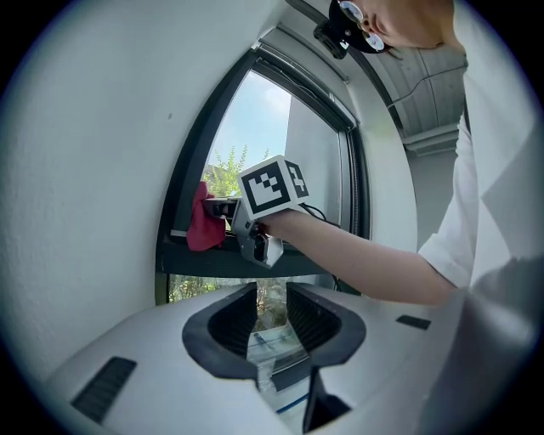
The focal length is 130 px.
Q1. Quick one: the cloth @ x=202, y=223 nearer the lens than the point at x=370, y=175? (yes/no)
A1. Yes.

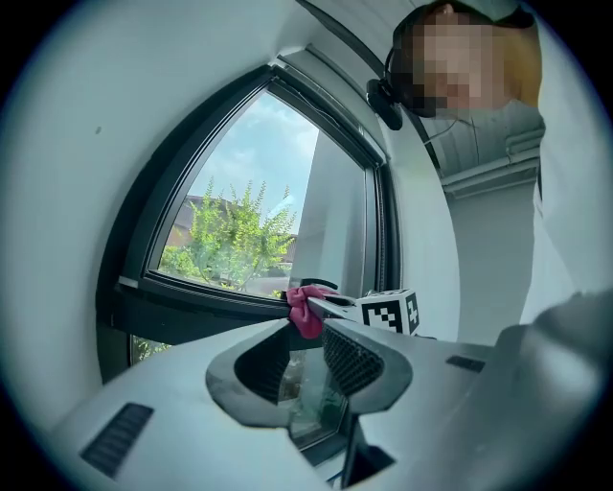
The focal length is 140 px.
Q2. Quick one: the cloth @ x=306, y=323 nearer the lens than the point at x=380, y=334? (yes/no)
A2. No.

